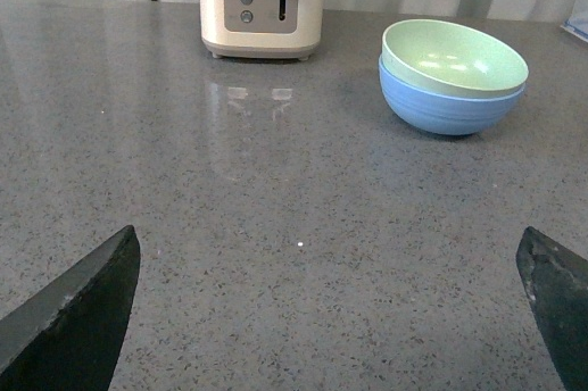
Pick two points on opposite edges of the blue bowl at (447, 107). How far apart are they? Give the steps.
Actual span ≈ 11.1 cm
Edges: (382, 92), (506, 113)
Span in the image = √((506 - 382)² + (113 - 92)²) = 126 px
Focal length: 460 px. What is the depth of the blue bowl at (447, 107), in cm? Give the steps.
Distance from the camera = focal length · actual span / span in the image = 460 · 11.1 / 126 = 40.5 cm
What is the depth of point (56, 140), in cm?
40.6
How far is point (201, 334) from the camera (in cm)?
24.7
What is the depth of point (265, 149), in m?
0.406
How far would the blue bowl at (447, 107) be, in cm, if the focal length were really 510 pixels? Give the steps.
Distance from the camera = focal length · actual span / span in the image = 510 · 11.1 / 126 = 44.9 cm
